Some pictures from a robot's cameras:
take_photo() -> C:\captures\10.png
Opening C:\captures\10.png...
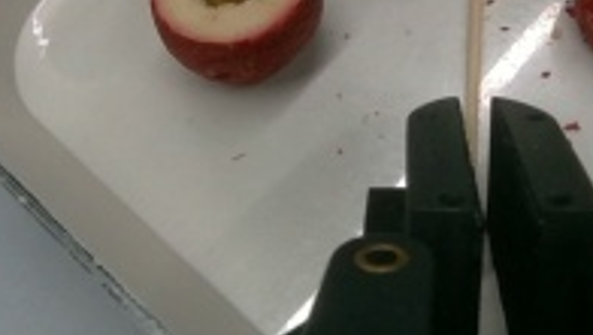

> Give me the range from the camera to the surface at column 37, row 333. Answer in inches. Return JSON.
{"value_in": 4.7}
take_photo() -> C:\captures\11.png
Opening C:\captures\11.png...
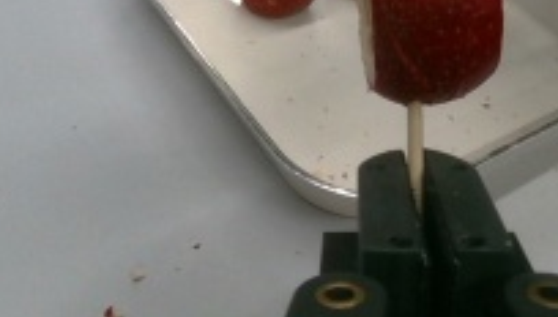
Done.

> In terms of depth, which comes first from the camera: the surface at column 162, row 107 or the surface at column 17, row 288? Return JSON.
{"value": "surface at column 17, row 288"}
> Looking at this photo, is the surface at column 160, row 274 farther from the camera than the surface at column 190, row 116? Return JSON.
{"value": false}
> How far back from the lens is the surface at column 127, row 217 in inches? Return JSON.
{"value_in": 6.3}
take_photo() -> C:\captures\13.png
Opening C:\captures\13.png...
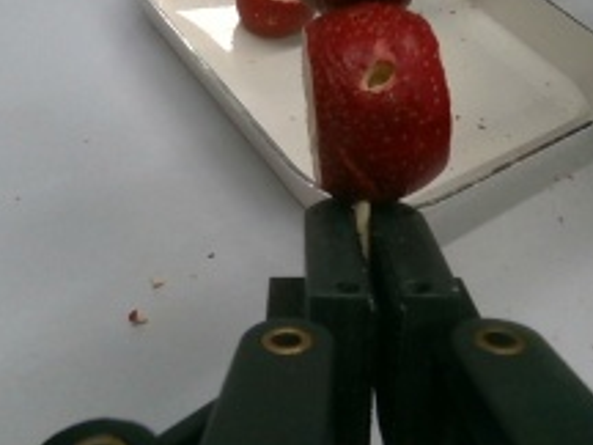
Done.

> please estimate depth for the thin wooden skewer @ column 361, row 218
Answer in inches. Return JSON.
{"value_in": 3.9}
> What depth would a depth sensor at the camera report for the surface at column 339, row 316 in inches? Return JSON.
{"value_in": 3.0}
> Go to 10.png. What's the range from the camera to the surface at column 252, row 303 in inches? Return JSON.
{"value_in": 4.4}
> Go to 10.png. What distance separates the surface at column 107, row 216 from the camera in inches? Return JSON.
{"value_in": 4.6}
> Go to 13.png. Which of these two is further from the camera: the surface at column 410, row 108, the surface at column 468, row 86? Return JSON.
{"value": "surface at column 468, row 86"}
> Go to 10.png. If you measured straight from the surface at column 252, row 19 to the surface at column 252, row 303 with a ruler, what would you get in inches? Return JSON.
{"value_in": 1.8}
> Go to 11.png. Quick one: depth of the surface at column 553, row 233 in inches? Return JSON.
{"value_in": 6.6}
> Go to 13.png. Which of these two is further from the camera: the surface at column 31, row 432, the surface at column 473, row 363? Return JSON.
{"value": "surface at column 31, row 432"}
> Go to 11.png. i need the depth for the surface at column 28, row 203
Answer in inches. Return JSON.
{"value_in": 6.3}
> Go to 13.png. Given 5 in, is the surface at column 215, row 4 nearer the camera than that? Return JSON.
{"value": false}
